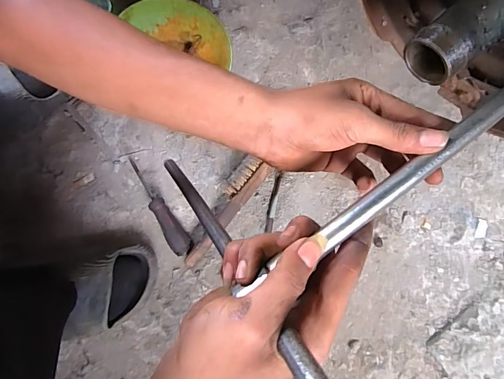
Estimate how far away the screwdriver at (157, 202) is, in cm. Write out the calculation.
Edges: (128, 158), (192, 247)
Physical span parallel to the image plane ≈ 17.6 cm
Apparent span = √((192 − 128)² + (247 − 158)²) = 110 px
Focal length ≈ 370 px
Depth = focal length × physical span / apparent span = 370 × 17.6 / 110 = 59.2 cm
